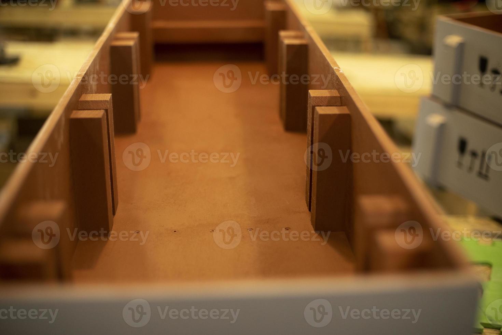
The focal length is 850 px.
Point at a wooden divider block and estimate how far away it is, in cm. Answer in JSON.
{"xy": [330, 169], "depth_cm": 86.9}
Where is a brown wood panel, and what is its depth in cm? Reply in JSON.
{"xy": [92, 171], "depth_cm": 85.4}
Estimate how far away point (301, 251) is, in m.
0.854
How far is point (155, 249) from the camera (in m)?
0.855
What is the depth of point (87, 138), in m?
0.844
